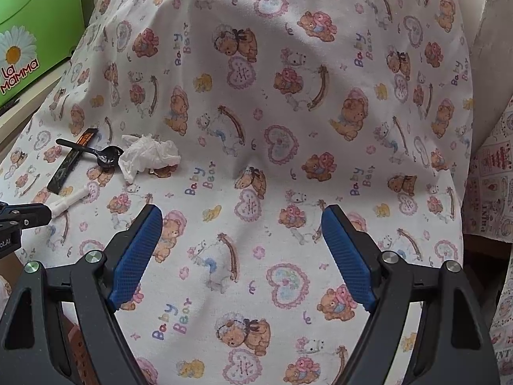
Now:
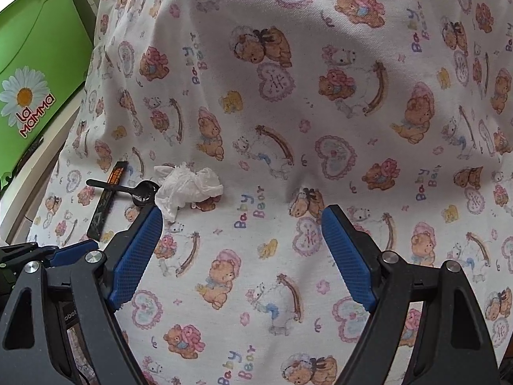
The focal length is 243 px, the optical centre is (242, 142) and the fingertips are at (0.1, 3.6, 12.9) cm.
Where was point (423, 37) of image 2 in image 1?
[366, 57]
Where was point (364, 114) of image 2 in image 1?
[307, 109]
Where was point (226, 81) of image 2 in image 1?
[202, 65]
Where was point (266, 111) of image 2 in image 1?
[229, 95]
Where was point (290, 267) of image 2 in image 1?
[230, 227]
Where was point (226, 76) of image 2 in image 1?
[204, 62]
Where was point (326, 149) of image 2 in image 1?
[274, 137]
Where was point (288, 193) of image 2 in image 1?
[235, 169]
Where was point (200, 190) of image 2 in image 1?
[160, 157]
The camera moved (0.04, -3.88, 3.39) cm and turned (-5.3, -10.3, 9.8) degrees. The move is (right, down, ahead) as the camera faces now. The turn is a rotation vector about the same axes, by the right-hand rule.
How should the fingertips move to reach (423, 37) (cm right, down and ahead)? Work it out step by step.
Same point in image 1: (366, 57)
Lens distortion: too large to triangulate
Depth ≈ 11.8 cm
Right of the camera ≈ 12.2 cm
Down from the camera ≈ -7.1 cm
Offset = (right, down, depth) - fingertips = (12.2, -7.1, 11.8) - (0.1, 3.6, 12.9) = (12.1, -10.7, -1.1) cm
Between the fingers? no
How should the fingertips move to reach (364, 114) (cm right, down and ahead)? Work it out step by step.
Same point in image 1: (307, 109)
Lens distortion: large, but it mostly cancels out here
With the camera's turn undone = (307, 109) rotated by (5.3, 10.3, -9.8) degrees = (349, 67)
Disparity in y = 67 - 114 = -47 px
Pixels from centre = 67 - 142 = -75 px
Depth = (focal length * move down - pixels from centre * move ahead) / disparity = (243 * (-3.88) - (-75) * 3.39) / (-47) = (-942.84 - (-254.25)) / (-47) = -688.59 / (-47) = 14.7 cm
Right of the camera ≈ 8.2 cm
Down from the camera ≈ -1.9 cm
Offset = (right, down, depth) - fingertips = (8.2, -1.9, 14.7) - (0.1, 3.6, 12.9) = (8.1, -5.5, 1.8) cm
Between the fingers? no
